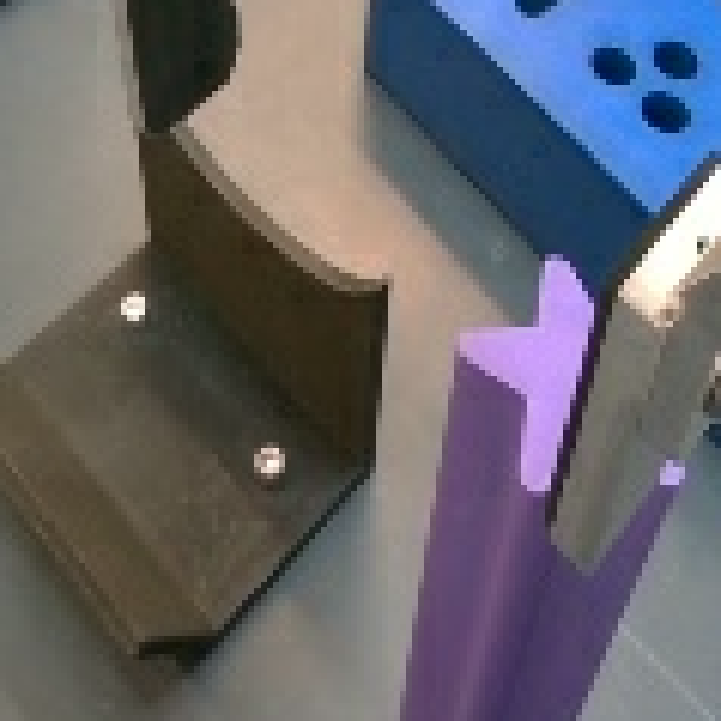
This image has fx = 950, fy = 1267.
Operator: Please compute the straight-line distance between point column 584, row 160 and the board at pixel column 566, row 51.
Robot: 44 mm
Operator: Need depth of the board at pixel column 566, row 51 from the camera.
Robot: 387 mm
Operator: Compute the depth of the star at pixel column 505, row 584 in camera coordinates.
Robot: 193 mm
